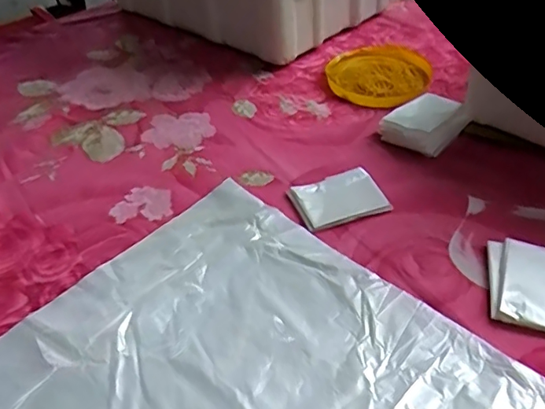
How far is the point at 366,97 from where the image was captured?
2.064 feet

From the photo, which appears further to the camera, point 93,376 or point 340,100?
point 340,100

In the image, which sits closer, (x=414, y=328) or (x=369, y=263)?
(x=414, y=328)

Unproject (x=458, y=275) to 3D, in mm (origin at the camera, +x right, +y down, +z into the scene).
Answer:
(156, 60, 436)

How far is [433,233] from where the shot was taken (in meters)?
0.47

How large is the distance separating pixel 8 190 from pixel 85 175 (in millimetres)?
80

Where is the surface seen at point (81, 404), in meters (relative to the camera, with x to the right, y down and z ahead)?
(-0.135, 0.142, 0.369)

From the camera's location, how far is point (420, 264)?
44.7cm

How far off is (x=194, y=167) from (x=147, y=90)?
16.8 centimetres

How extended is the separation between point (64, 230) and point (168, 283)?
138mm

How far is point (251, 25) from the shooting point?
67.8 centimetres

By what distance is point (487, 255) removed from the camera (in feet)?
1.46

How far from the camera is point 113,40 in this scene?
791 millimetres

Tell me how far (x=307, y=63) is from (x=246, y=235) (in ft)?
1.04

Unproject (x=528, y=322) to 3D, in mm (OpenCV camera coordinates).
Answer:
(192, 89, 390)

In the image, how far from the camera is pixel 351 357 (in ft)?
1.25

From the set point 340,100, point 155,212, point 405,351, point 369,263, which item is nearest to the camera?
point 405,351

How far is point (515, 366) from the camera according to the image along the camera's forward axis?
1.190 feet

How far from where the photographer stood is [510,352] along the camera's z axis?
37.6cm

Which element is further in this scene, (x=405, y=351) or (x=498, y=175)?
(x=498, y=175)

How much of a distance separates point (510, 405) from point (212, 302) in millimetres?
228

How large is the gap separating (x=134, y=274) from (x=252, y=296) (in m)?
0.11

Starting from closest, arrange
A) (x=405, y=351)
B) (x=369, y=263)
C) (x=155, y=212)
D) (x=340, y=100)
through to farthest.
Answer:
(x=405, y=351)
(x=369, y=263)
(x=155, y=212)
(x=340, y=100)
